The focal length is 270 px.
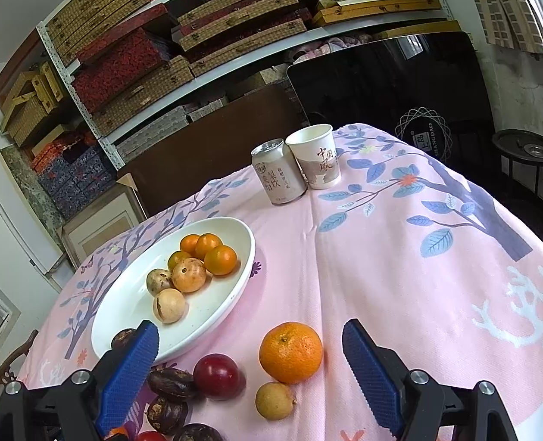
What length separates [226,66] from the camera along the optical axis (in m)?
1.005

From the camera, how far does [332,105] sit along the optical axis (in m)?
0.992

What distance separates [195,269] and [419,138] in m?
1.136

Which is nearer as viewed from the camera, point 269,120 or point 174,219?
point 174,219

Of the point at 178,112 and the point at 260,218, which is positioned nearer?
the point at 260,218

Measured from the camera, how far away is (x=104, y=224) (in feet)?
3.945

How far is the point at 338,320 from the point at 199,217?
37.4 cm

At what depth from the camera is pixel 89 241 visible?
4.036 ft

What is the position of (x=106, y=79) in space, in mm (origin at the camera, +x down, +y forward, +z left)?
(-649, 875, 695)

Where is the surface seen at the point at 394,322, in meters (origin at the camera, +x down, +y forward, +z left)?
(0.073, 0.173, -0.094)

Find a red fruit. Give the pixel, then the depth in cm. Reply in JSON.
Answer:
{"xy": [218, 376], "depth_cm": 17.2}

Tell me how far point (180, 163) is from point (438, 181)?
1101mm

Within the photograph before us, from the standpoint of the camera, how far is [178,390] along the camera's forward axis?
168mm

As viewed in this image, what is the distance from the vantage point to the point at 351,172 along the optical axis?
1.312 feet

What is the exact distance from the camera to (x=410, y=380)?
64 millimetres

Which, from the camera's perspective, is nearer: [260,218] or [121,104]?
[260,218]

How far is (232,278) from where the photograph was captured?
30.0 cm

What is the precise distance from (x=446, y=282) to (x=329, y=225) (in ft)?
0.523
